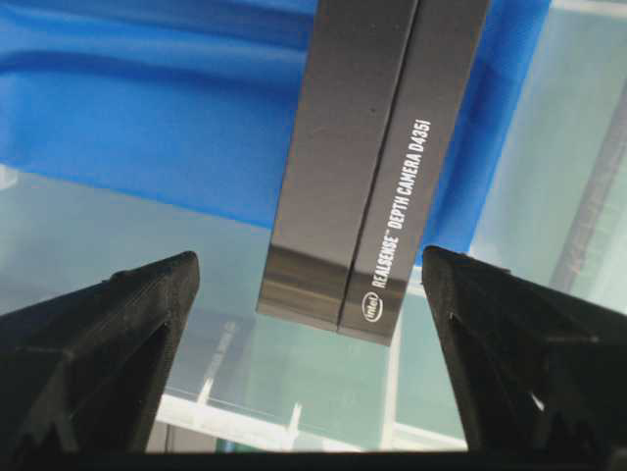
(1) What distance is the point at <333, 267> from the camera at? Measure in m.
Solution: 0.228 meters
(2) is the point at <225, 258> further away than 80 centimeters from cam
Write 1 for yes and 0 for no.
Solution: 0
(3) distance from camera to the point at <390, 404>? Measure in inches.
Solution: 8.7 inches
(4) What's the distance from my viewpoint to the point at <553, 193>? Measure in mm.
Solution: 321 millimeters
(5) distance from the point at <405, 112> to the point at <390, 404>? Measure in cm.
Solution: 10.0 centimeters
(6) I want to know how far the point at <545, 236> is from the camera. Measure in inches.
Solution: 13.0 inches
